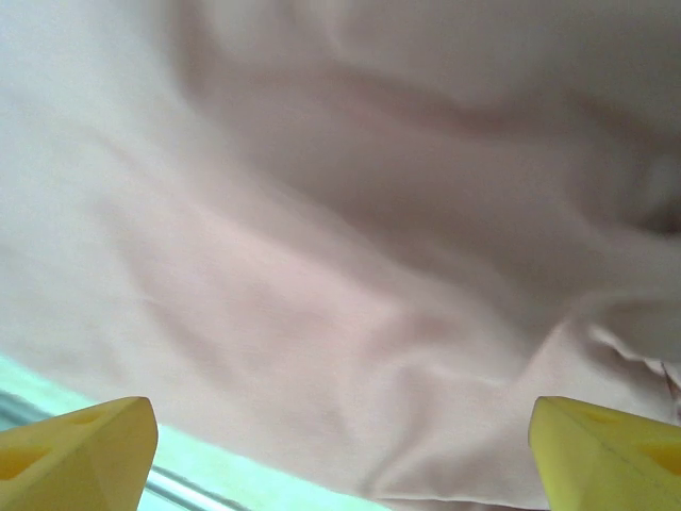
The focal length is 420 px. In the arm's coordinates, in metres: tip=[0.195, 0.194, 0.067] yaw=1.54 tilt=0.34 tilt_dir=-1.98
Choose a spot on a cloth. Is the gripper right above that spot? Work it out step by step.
Cloth: pixel (344, 229)
Going straight down, the gripper lands at: (395, 308)
Gap right in the picture: about -0.019 m
Gap up in the picture: about 0.027 m
Picture right, in the arm's axes = (cos(yaw), sin(yaw)) = (cos(1.54), sin(1.54)) = (0.031, 1.000)
Picture up, in the arm's axes = (-sin(yaw), cos(yaw)) = (-1.000, 0.031)
Move = gap right * picture right + gap up * picture up = -0.019 * (0.031, 1.000) + 0.027 * (-1.000, 0.031) = (-0.028, -0.018) m
New position = tip + move = (0.195, 0.194) + (-0.028, -0.018) = (0.167, 0.176) m
Distance to move = sqrt((-0.028)^2 + (-0.018)^2) = 0.033 m
Lined up (within 0.02 m)? 0.033 >= 0.02, so no
